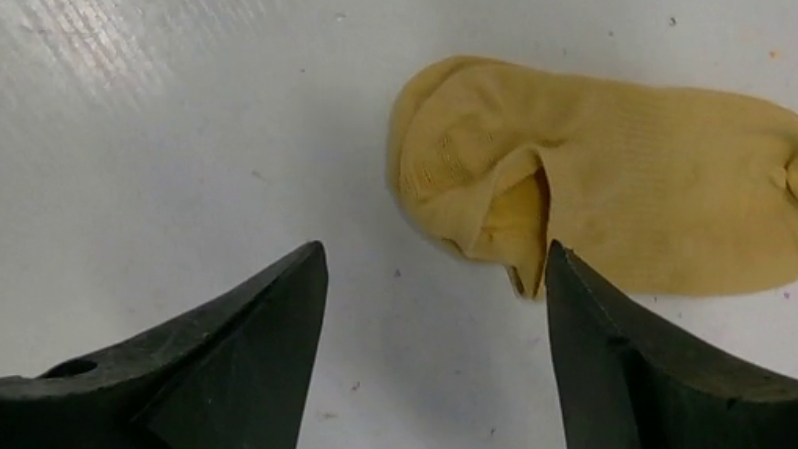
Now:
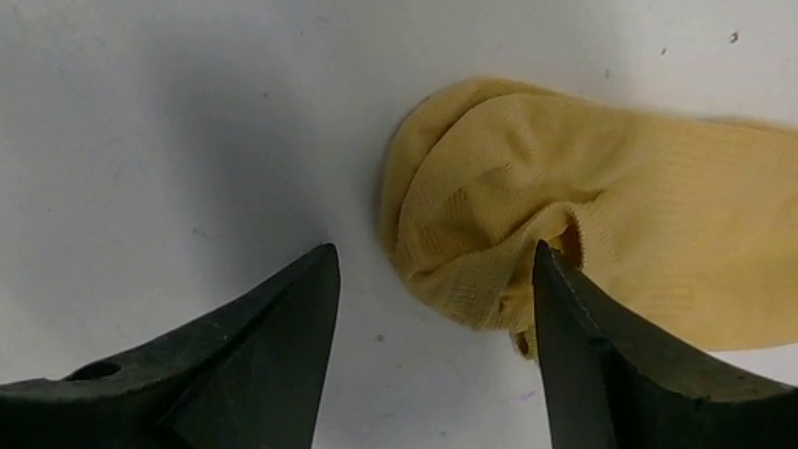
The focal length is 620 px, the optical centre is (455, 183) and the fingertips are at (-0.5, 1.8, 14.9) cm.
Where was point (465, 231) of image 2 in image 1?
[452, 168]
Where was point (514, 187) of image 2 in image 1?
[488, 134]
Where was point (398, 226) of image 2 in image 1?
[399, 164]
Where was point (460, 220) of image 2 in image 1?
[447, 160]
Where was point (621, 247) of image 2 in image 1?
[587, 188]
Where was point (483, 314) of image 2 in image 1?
[470, 236]
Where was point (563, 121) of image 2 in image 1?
[526, 84]
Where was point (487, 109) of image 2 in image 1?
[464, 75]
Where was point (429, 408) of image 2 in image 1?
[443, 344]
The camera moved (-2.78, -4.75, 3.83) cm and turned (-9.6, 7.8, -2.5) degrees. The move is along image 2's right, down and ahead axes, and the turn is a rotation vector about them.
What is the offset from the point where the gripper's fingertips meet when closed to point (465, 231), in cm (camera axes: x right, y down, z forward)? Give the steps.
Match in image 1: (452, 168)
Lens distortion: small
With the camera's turn undone = (452, 168) rotated by (9.6, -7.8, 2.5) degrees = (369, 60)
Parallax in y = 60 − 231 = -171 px
Pixels from centre = 60 − 183 = -123 px
Depth = (focal length × move down − pixels from centre × move ahead) ÷ parallax = (620 × (-4.75) − (-123) × 3.83) ÷ (-171) = (-2945 − (-471.09)) ÷ (-171) = -2473.91 ÷ (-171) = 14.5 cm
Right of the camera = (x − centre x) × depth ÷ focal length = (465 − 455) × 14.5 ÷ 620 = 0.2 cm
Down from the camera = (y − centre y) × depth ÷ focal length = (231 − 183) × 14.5 ÷ 620 = 1.1 cm
From the fingertips = (right, down, depth) − fingertips = (0.2, 1.1, 14.5) − (-0.5, 1.8, 14.9) = (0.7, -0.7, -0.4) cm
If I closed now, would that point be between the fingertips? yes
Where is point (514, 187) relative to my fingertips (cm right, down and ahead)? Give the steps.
Match in image 1: (488, 134)
Lens distortion: small
With the camera's turn undone = (488, 134) rotated by (9.6, -7.8, 2.5) degrees = (408, 26)
Parallax in y = 26 − 187 = -161 px
Pixels from centre = 26 − 183 = -157 px
Depth = (focal length × move down − pixels from centre × move ahead) ÷ parallax = (620 × (-4.75) − (-157) × 3.83) ÷ (-161) = (-2945 − (-601.31)) ÷ (-161) = -2343.69 ÷ (-161) = 14.6 cm
Right of the camera = (x − centre x) × depth ÷ focal length = (514 − 455) × 14.6 ÷ 620 = 1.4 cm
Down from the camera = (y − centre y) × depth ÷ focal length = (187 − 183) × 14.6 ÷ 620 = 0.1 cm
From the fingertips = (right, down, depth) − fingertips = (1.4, 0.1, 14.6) − (-0.5, 1.8, 14.9) = (1.9, -1.7, -0.3) cm
If I closed now, would that point be between the fingertips? maybe
